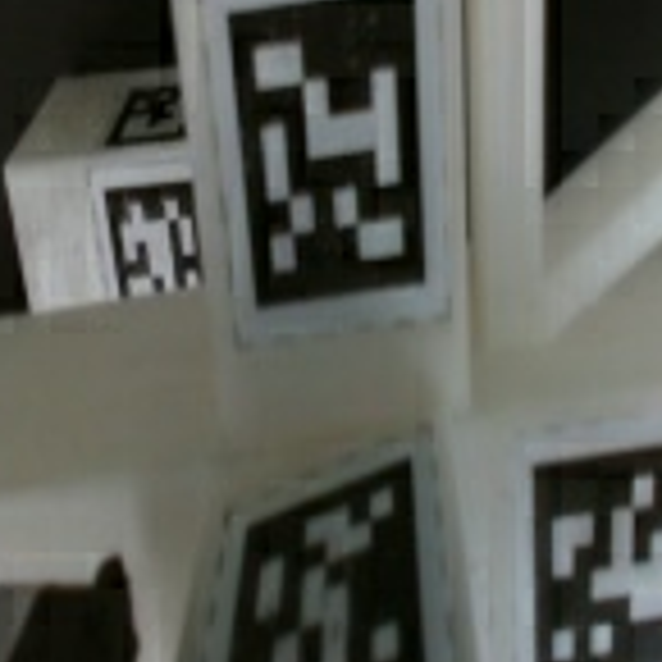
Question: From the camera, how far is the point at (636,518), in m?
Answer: Somewhere near 0.080m.

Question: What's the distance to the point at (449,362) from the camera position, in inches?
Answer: Roughly 3.0in from the viewpoint.

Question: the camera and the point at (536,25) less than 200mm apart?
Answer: Yes

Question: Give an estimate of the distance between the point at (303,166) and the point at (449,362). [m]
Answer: roughly 0.020m

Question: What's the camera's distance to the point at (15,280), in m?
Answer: That's 0.180m.

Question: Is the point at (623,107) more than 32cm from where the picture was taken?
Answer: No

